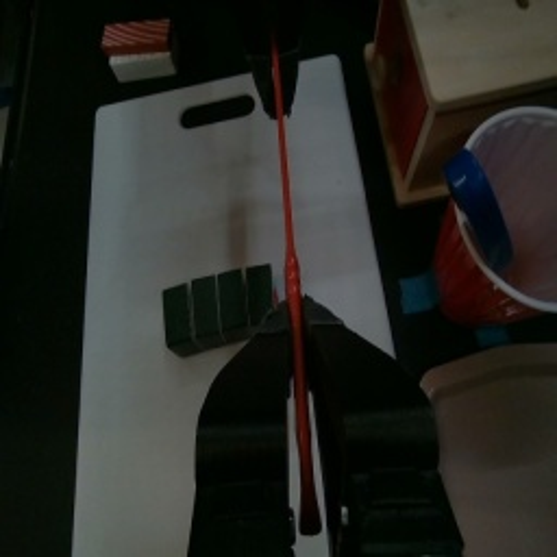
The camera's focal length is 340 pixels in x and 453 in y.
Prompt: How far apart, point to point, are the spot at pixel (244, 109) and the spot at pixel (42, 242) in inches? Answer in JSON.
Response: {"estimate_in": 9.0}

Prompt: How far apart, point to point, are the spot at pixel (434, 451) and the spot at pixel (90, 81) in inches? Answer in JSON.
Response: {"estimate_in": 17.7}

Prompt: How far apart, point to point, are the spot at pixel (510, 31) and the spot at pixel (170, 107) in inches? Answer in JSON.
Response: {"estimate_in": 12.0}

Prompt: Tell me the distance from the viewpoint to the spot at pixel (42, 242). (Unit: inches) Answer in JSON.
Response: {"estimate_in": 13.3}

